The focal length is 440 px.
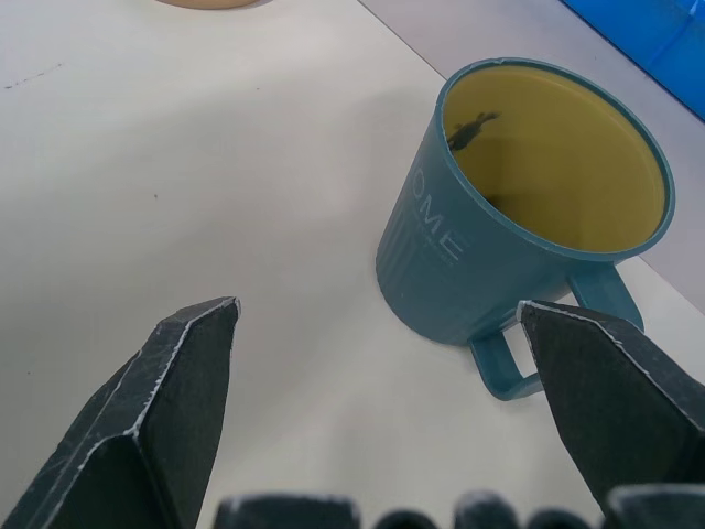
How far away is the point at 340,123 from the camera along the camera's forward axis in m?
0.25

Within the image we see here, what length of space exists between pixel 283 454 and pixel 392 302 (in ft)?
0.25

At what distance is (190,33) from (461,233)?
221 mm

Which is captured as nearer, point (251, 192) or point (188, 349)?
point (188, 349)

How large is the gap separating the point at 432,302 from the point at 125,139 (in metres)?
0.17

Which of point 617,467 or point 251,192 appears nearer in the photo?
point 617,467

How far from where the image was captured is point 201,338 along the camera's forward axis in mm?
76

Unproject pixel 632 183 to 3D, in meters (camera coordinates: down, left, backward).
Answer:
(-0.028, -0.102, -0.154)

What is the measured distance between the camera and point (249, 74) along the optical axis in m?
0.25

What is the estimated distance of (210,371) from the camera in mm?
80

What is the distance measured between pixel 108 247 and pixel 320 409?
115mm

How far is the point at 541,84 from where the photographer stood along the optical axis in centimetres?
15.9

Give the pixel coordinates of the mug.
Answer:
[518, 220]

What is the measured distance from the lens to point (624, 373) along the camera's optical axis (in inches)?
2.67

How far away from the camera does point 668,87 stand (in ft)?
1.06

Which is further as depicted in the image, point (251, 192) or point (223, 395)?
point (251, 192)

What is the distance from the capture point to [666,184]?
0.14 metres

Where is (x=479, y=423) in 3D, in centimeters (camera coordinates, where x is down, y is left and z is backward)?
(6.8, -5.6, -18.3)
